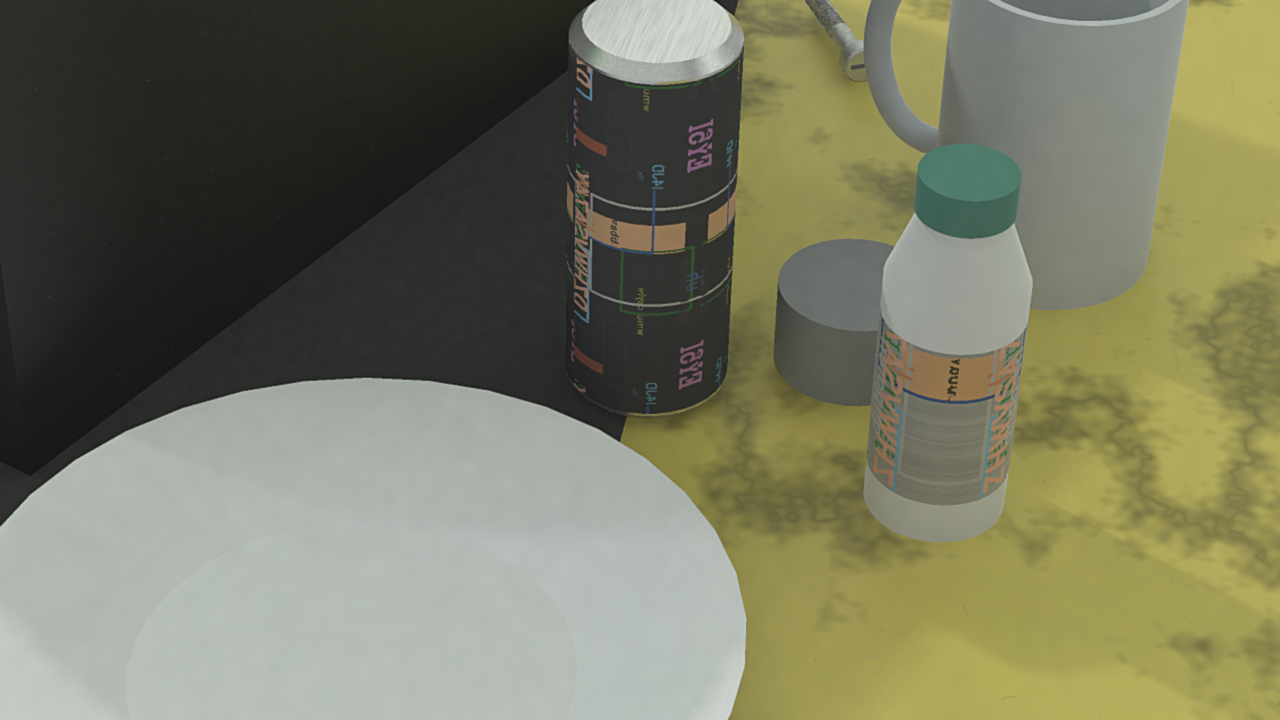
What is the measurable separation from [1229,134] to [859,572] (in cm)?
29.3

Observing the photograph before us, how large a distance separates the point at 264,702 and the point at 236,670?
16 mm

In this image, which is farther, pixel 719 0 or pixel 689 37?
pixel 719 0

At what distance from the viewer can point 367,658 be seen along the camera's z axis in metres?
0.830

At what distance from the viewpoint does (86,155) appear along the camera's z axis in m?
0.864

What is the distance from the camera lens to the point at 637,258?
88.4 centimetres

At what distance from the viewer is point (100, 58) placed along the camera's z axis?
2.799 ft

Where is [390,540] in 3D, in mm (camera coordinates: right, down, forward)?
(-76, 55, 871)

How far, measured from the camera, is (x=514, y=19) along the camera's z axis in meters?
1.048

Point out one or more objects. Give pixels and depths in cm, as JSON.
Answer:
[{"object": "cylinder", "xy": [830, 319], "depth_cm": 92.3}, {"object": "bottle", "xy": [950, 351], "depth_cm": 84.0}]

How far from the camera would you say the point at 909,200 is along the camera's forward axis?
1033mm

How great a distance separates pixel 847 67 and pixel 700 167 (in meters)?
0.235

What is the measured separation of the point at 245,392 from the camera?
0.897m

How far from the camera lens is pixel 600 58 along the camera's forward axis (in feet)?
2.791

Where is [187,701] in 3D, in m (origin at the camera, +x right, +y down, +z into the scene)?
(-0.128, 0.097, 0.814)

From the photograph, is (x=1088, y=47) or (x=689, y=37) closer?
(x=689, y=37)

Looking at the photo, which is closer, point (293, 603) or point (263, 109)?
point (293, 603)

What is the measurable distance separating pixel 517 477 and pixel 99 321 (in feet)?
0.464
